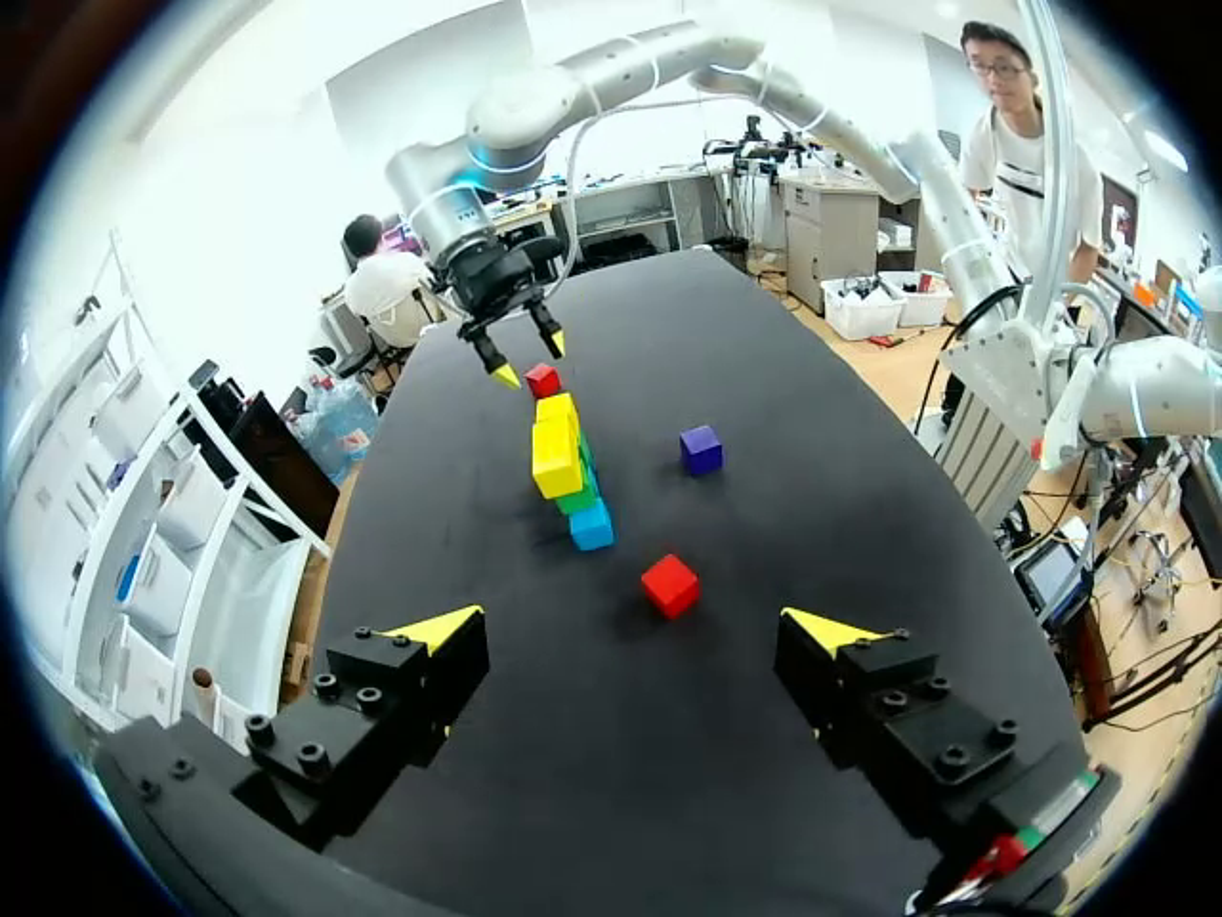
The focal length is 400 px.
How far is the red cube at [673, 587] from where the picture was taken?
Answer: 272 millimetres
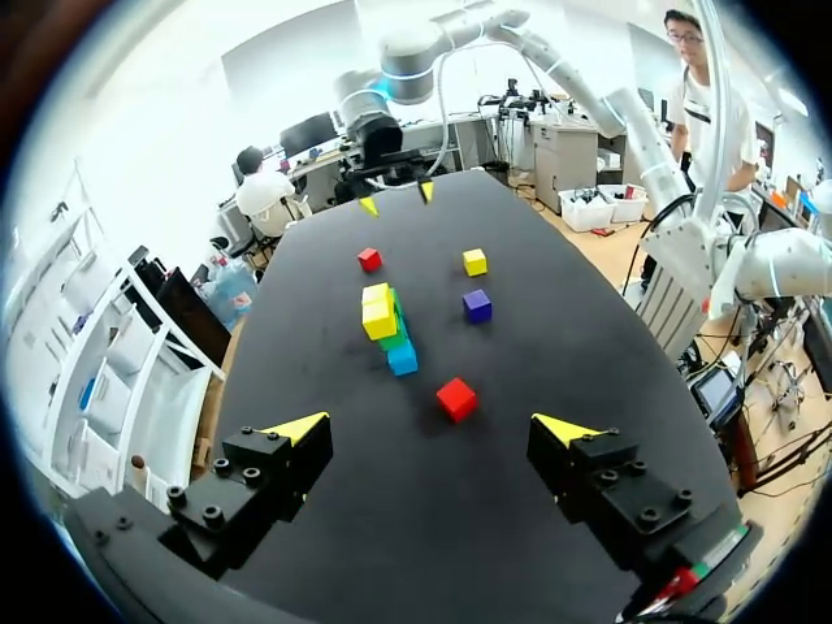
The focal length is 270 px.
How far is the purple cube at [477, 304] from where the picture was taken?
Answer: 356 millimetres
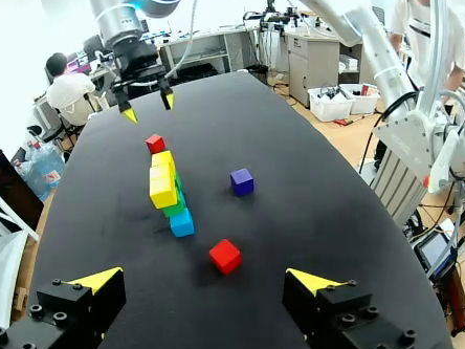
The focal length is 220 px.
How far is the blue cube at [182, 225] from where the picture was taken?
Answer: 322 millimetres
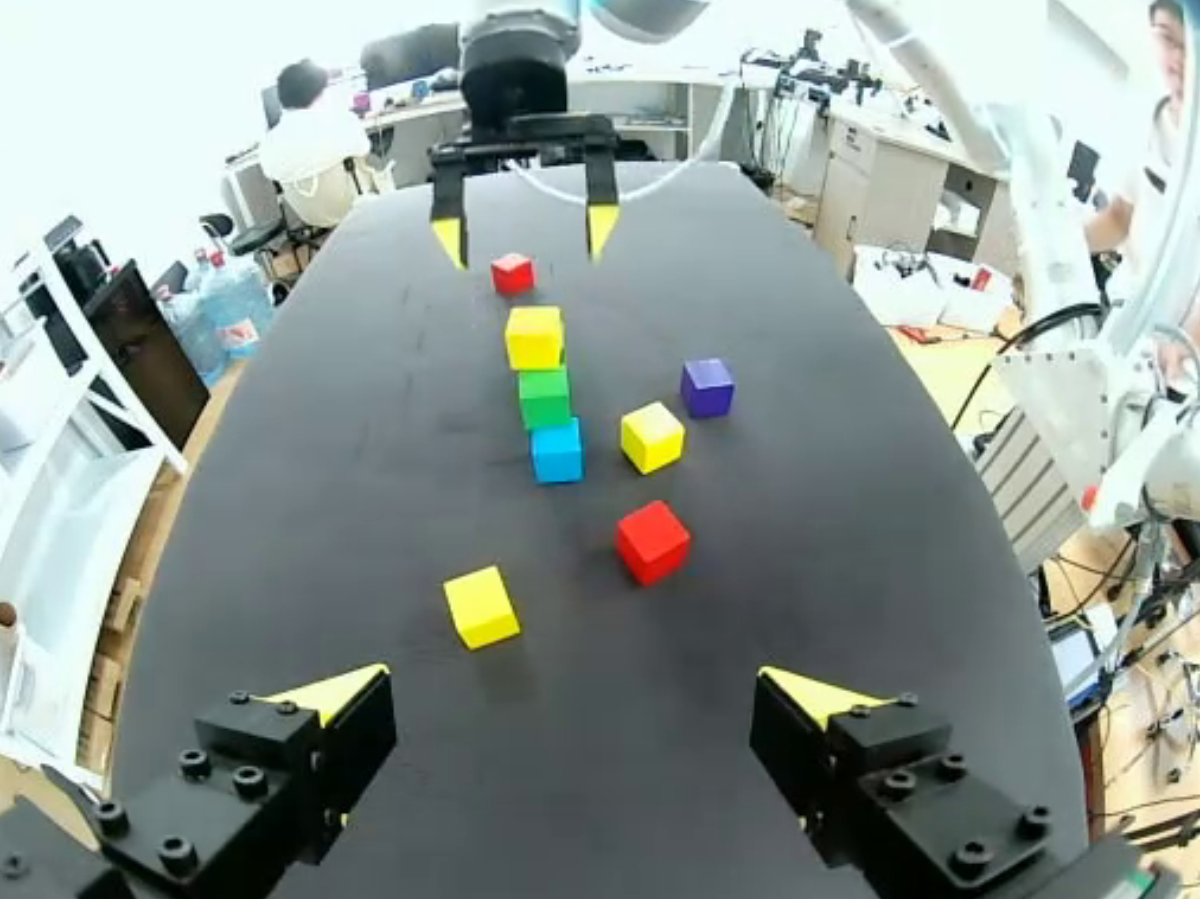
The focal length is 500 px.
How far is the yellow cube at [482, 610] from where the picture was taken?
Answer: 249 millimetres
